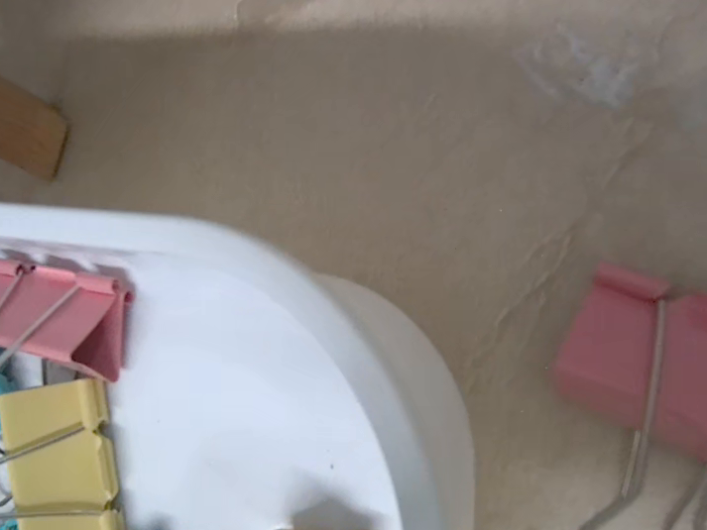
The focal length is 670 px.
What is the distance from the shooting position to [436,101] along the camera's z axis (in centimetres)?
15.9

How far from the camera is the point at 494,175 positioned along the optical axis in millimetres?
153

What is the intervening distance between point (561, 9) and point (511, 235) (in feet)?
0.14

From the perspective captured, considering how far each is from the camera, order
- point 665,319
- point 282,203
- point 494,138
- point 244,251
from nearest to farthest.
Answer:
point 244,251
point 665,319
point 494,138
point 282,203

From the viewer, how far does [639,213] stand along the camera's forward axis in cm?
14.0

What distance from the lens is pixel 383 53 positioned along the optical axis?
6.47 inches

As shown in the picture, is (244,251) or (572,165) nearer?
(244,251)

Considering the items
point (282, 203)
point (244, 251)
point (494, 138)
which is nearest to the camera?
point (244, 251)

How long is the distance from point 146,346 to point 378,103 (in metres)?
0.09

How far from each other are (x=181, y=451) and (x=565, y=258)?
11.5cm

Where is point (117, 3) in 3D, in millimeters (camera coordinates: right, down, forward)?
(-68, -68, 198)

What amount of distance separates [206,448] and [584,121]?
0.403 feet

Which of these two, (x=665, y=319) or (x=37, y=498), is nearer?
(x=665, y=319)

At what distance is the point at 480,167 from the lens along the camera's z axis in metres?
0.15

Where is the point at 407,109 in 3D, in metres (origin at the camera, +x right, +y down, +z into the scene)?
(0.012, -0.033, 0.162)

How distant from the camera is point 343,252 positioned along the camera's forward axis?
16.8cm

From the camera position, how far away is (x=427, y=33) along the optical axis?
0.16 m

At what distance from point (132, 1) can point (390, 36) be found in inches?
3.16

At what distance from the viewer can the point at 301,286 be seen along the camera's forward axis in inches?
3.76

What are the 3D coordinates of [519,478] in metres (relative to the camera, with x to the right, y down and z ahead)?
(0.037, 0.046, 0.148)

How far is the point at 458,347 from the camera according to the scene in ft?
0.51

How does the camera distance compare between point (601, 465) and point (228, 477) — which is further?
point (228, 477)

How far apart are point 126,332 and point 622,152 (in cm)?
13.8
